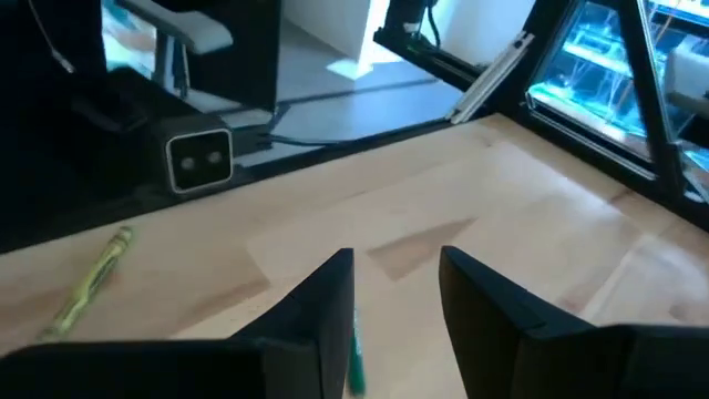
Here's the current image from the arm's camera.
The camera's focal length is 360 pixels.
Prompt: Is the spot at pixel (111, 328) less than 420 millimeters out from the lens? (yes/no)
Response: yes

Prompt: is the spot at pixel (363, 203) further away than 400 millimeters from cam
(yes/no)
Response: no

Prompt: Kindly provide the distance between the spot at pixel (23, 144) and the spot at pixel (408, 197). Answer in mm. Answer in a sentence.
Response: The real-world distance between the spot at pixel (23, 144) and the spot at pixel (408, 197) is approximately 295 millimeters.

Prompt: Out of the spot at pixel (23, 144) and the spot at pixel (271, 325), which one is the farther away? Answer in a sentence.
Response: From the camera's viewpoint, the farther of the spot at pixel (23, 144) and the spot at pixel (271, 325) is the spot at pixel (23, 144).

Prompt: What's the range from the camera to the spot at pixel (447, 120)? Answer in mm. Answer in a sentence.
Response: The camera sees the spot at pixel (447, 120) at a depth of 445 millimeters.

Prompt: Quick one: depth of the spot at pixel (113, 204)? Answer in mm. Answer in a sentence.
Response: Relative to the camera, the spot at pixel (113, 204) sits at a depth of 238 millimeters.

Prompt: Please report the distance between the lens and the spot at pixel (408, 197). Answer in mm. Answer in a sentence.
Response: Relative to the camera, the spot at pixel (408, 197) sits at a depth of 312 millimeters.

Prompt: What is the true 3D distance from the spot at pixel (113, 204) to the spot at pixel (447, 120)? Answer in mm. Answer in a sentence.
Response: The distance separating the spot at pixel (113, 204) and the spot at pixel (447, 120) is roughly 357 millimeters.

